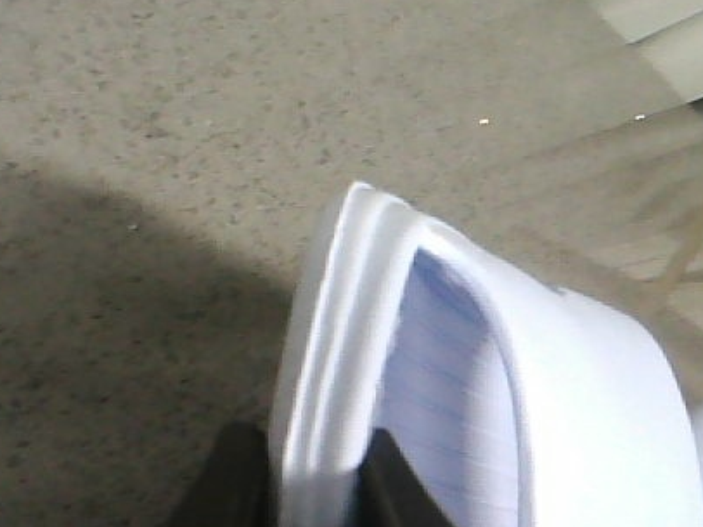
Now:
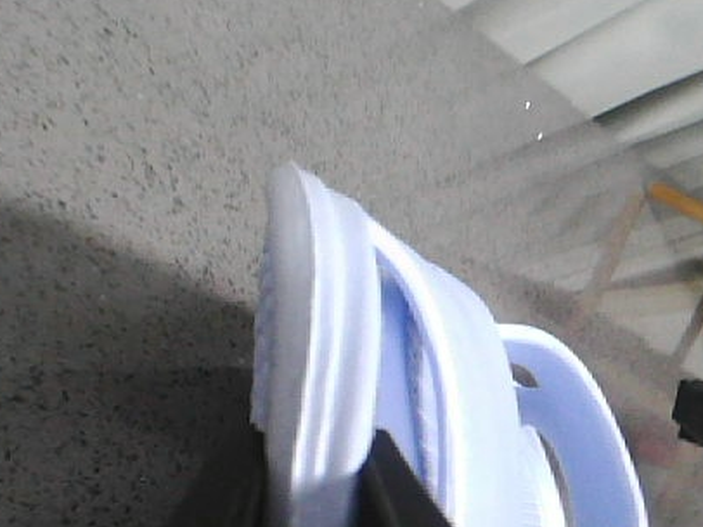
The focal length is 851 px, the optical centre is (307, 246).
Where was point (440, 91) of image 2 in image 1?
[551, 64]
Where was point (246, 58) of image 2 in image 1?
[386, 20]
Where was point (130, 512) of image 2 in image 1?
hidden
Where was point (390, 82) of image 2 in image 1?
[507, 52]
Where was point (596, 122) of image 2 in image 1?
[692, 107]
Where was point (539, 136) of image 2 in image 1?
[634, 117]
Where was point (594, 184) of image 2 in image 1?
[685, 169]
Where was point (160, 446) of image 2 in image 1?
hidden
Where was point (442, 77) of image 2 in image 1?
[554, 50]
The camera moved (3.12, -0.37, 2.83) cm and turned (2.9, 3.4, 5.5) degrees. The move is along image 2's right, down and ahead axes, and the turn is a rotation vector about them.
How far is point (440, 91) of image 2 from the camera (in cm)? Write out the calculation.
Match in image 1: (551, 64)
Lens distortion: small
Corrected for the turn = (551, 64) rotated by (-2.9, -3.4, -5.5) degrees = (479, 91)
Parallax in x = 479 - 440 = 39 px
Pixels from centre = 479 - 307 = 172 px
Depth = (focal length * move right - pixels from centre * move ahead) / parallax = (851 * 3.12 - 172 * 2.83) / 39 = (2655.12 - 486.76) / 39 = 2168.36 / 39 = 55.6 cm
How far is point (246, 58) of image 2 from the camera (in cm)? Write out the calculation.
Match in image 1: (386, 20)
Lens distortion: small
Corrected for the turn = (386, 20) rotated by (-2.9, -3.4, -5.5) degrees = (315, 62)
Parallax in x = 315 - 246 = 69 px
Pixels from centre = 315 - 307 = 8 px
Depth = (focal length * move right - pixels from centre * move ahead) / parallax = (851 * 3.12 - 8 * 2.83) / 69 = (2655.12 - 22.64) / 69 = 2632.48 / 69 = 38.2 cm
